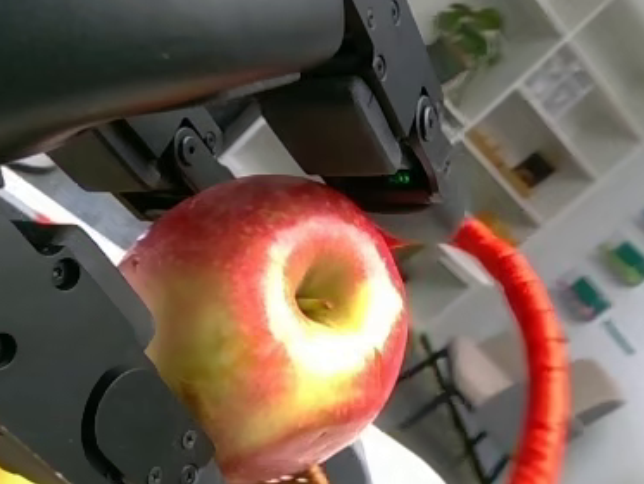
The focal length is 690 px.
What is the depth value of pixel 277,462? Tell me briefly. 12.7 cm.
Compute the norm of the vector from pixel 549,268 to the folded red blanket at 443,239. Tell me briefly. This image doesn't seem to have a folded red blanket in it.
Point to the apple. 275,324
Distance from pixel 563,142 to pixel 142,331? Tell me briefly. About 399.5 cm, straight-line.
